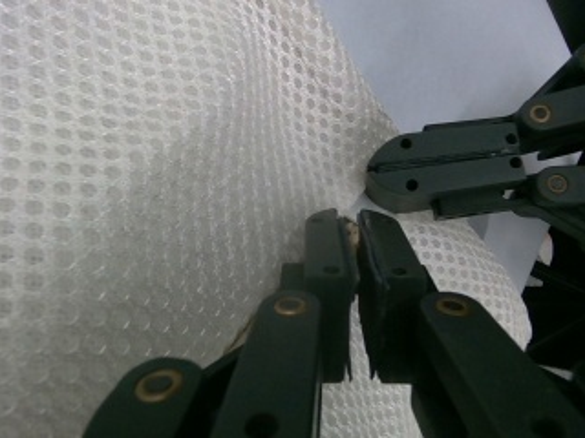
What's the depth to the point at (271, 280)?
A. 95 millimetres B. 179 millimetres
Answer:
A
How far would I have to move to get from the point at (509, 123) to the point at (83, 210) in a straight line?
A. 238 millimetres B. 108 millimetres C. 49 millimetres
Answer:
B
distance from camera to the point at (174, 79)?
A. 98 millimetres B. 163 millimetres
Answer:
A
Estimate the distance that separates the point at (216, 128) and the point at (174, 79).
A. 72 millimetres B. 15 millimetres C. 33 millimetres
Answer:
B
